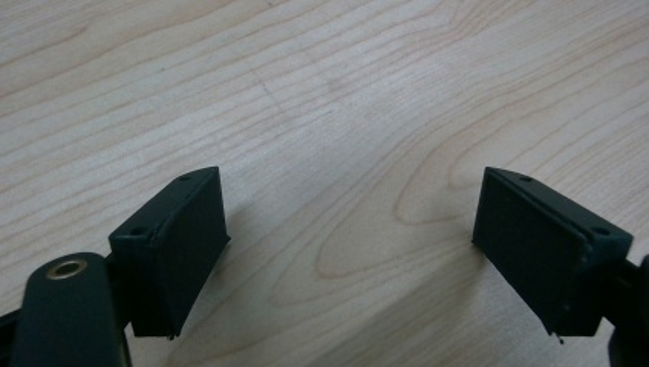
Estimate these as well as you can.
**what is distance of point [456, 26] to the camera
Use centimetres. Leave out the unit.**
13.4

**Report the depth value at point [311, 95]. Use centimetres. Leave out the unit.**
12.0

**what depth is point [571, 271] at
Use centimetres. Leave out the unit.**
6.3

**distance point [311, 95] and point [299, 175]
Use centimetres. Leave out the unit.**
3.1

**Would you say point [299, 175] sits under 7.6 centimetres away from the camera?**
No.

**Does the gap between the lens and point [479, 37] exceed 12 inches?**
No.

